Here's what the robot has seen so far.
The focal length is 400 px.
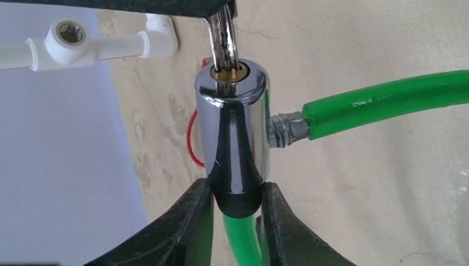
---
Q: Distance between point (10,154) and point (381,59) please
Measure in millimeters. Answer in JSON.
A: {"result_mm": 568}
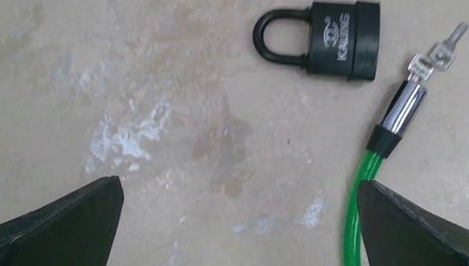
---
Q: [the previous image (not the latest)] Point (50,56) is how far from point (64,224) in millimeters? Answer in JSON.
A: {"result_mm": 341}
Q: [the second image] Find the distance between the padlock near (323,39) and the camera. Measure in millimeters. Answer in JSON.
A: {"result_mm": 268}
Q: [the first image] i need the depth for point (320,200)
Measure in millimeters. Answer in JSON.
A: {"result_mm": 378}
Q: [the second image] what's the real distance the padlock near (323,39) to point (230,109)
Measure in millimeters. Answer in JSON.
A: {"result_mm": 84}
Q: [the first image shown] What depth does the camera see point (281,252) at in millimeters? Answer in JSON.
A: {"result_mm": 80}
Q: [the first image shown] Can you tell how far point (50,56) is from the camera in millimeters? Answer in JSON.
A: {"result_mm": 411}
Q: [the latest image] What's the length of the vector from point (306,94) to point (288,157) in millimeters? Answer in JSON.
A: {"result_mm": 49}
